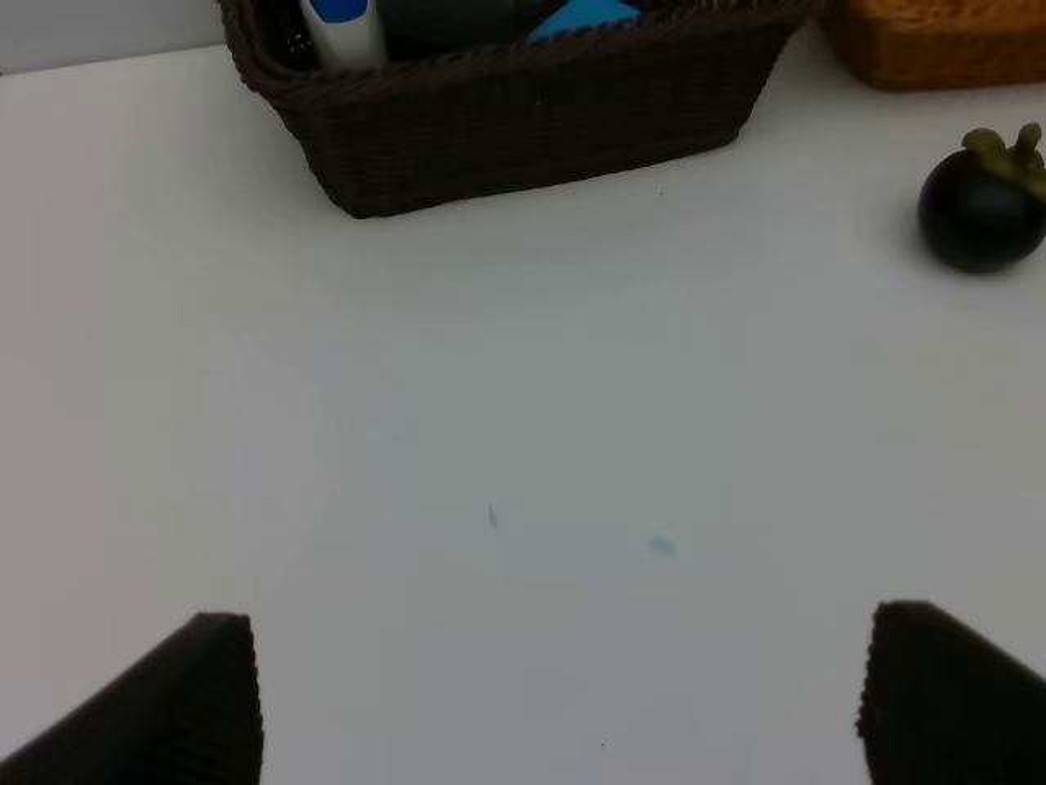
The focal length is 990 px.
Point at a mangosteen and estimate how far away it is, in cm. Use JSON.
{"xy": [983, 203], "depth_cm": 46.8}
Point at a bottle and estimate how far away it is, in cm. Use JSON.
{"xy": [357, 40], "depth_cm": 49.0}
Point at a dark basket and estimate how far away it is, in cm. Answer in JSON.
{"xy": [579, 105], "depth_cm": 48.7}
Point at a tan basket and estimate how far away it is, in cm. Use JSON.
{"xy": [902, 44], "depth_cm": 54.3}
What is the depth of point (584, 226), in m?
0.522
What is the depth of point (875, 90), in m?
0.593
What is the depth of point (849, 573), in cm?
40.3
